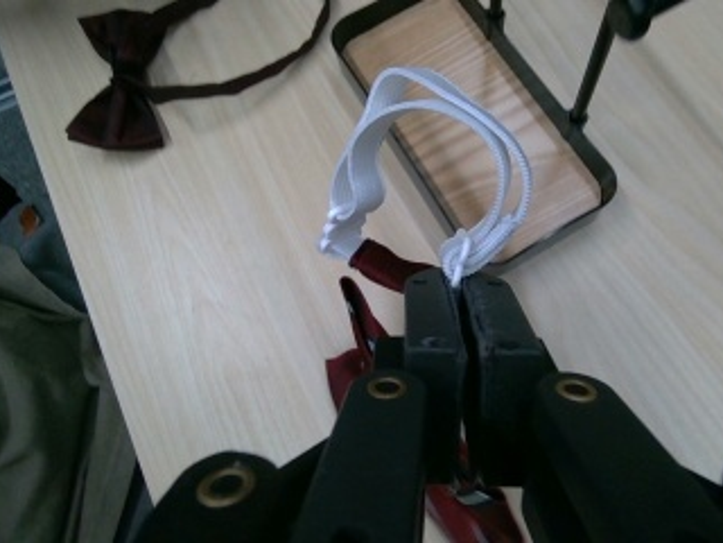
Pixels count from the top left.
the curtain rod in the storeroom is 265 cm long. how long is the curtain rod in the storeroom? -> 265 cm
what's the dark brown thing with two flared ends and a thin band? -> a bow tie
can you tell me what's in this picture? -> a black gripper is holding a dark red item with a white strap and cord over a pale table, with a dark bow tie and a dark-framed tray with a wooden base nearby.
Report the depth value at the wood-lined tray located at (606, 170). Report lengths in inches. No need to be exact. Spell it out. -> Eleven inches
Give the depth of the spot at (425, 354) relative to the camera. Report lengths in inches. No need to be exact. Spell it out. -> Three inches
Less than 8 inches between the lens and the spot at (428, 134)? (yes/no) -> No
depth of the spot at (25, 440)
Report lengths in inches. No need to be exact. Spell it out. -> Fourteen inches
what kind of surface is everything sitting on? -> a light wood-look tabletop
